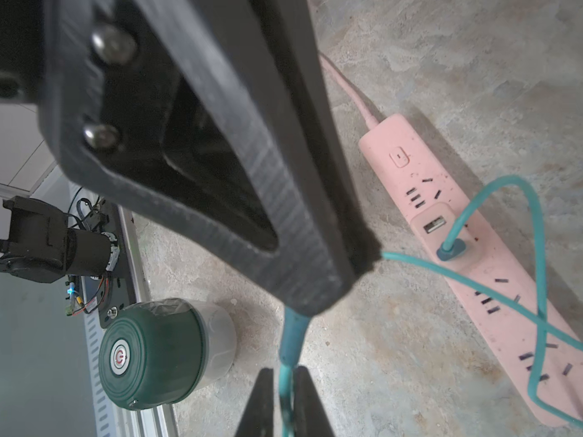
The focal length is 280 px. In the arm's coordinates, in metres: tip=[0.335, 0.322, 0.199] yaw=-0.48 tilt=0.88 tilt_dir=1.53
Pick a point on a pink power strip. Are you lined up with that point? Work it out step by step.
Pink power strip: pixel (577, 388)
Going straight down, the gripper lands at: (375, 340)
Error right in the image: about 0.121 m
Error up in the image: about -0.017 m
Image right, in the arm's axes = (cos(yaw), sin(yaw)) = (cos(-0.48), sin(-0.48)) = (0.887, -0.462)
Image up, in the arm's axes = (-sin(yaw), cos(yaw)) = (0.462, 0.887)
Move = error right * image right + error up * image up = 0.121 * (0.887, -0.462) + (-0.017) * (0.462, 0.887) = (0.099, -0.071) m
New position = tip + move = (0.335, 0.322) + (0.099, -0.071) = (0.434, 0.251) m
Length of the move = sqrt(0.099^2 + (-0.071)^2) = 0.122 m
Lined up (within 0.02 m)? 0.122 >= 0.02, so no
